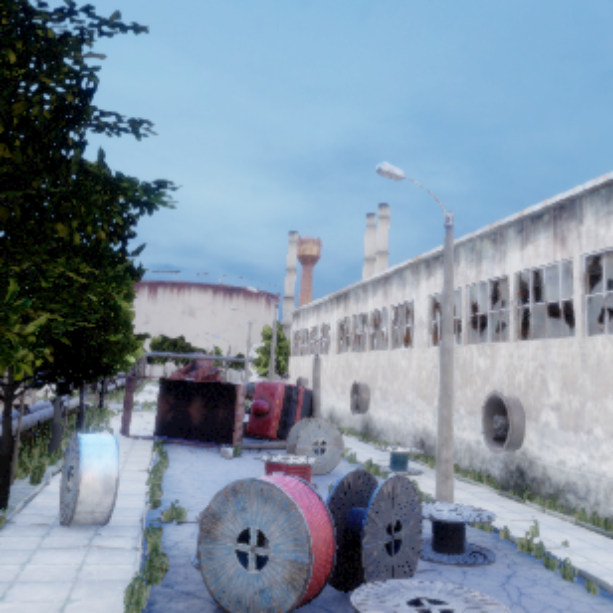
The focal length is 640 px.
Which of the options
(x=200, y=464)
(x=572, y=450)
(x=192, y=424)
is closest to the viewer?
(x=572, y=450)

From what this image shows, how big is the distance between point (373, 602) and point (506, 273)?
18.1 metres

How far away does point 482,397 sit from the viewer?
1029 inches

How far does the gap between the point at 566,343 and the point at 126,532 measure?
46.8ft

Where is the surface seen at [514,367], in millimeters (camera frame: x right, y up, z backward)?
(7735, -2130, -23843)

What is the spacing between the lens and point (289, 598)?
9.98 metres

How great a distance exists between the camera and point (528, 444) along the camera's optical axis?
22.7m

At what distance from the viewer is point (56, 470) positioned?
2211cm

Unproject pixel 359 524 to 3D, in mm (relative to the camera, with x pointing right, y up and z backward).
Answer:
(950, -3785, -11763)

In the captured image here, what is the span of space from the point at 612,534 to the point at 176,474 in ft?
46.2

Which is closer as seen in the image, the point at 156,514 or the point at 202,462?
the point at 156,514

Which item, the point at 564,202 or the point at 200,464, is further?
the point at 200,464

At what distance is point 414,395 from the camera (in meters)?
33.2

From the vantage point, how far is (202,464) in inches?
1033

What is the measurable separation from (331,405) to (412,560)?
123 ft

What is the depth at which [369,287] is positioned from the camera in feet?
139

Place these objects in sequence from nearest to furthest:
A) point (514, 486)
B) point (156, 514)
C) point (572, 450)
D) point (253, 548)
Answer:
1. point (253, 548)
2. point (156, 514)
3. point (572, 450)
4. point (514, 486)

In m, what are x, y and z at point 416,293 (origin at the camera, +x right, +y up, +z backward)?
(5.90, 0.84, -33.82)

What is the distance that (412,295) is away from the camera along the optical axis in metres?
34.4

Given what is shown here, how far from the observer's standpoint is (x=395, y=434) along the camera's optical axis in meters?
35.7

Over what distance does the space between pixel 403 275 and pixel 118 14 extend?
31.8m

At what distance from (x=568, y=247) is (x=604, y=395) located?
4.94 metres

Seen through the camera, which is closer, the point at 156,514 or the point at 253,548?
the point at 253,548
